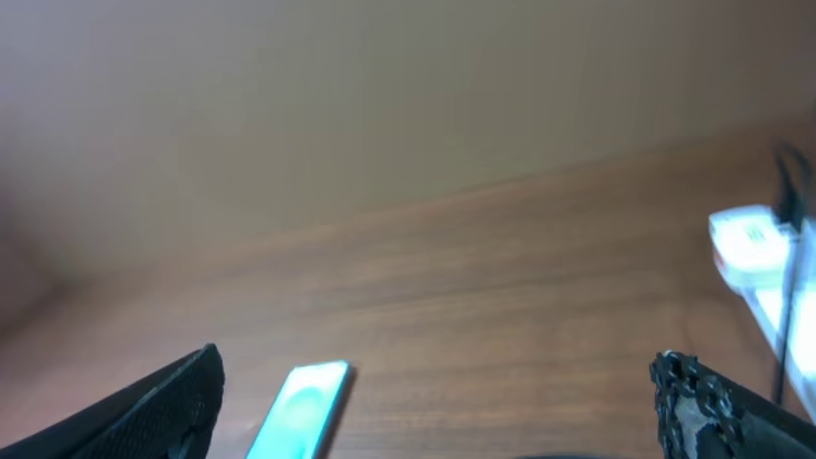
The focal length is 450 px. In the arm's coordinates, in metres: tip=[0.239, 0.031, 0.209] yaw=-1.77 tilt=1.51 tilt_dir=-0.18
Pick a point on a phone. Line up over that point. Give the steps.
Phone: pixel (295, 437)
Going straight down, the gripper lands: below the image
Offset right in the image: about -0.198 m
Offset up in the image: about 0.169 m
Image right, in the arm's axes = (cos(yaw), sin(yaw)) = (cos(-1.77), sin(-1.77)) = (-0.198, -0.980)
Image up, in the arm's axes = (-sin(yaw), cos(yaw)) = (0.980, -0.198)
Move = offset right * image right + offset up * image up = -0.198 * (-0.198, -0.980) + 0.169 * (0.980, -0.198) = (0.205, 0.161) m
New position = tip + move = (0.239, 0.031) + (0.205, 0.161) = (0.444, 0.192) m
Distance to move = sqrt(0.205^2 + 0.161^2) = 0.261 m
Lined up before moving (within 0.02 m)? 0.261 >= 0.02, so no
